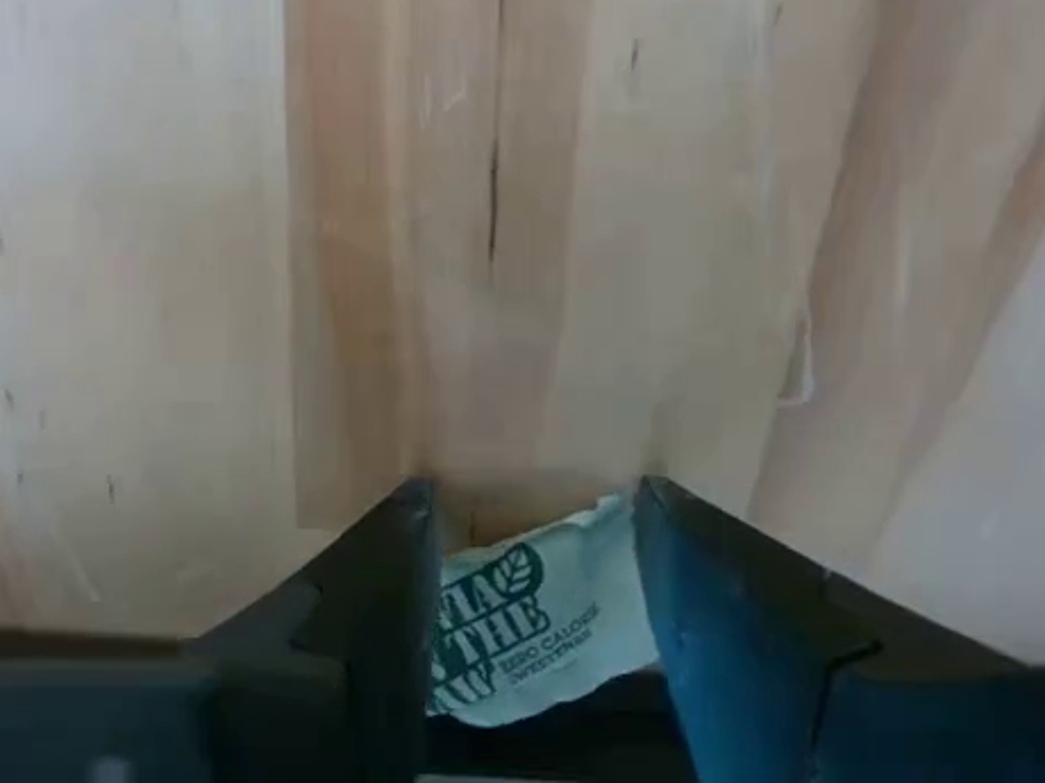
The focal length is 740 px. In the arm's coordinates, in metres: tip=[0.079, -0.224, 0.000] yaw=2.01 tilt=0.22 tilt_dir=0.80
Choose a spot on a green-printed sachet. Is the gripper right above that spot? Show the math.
Green-printed sachet: at (523, 625)
Where the gripper would land: (540, 500)
Error right in the picture ≈ -0.002 m
Error up in the picture ≈ -0.023 m
Picture right, in the arm's axes = (cos(yaw), sin(yaw)) = (cos(2.01), sin(2.01)) = (-0.425, 0.905)
Picture up, in the arm's axes = (-sin(yaw), cos(yaw)) = (-0.905, -0.425)
Move = error right × picture right + error up × picture up = -0.002 × (-0.425, 0.905) + (-0.023) × (-0.905, -0.425) = (0.022, 0.008) m
New position = tip + move = (0.079, -0.224) + (0.022, 0.008) = (0.101, -0.216) m
Distance to move = √(0.022² + 0.008²) = 0.023 m
Lined up (within 0.02 m)? 0.023 ≥ 0.02, so no
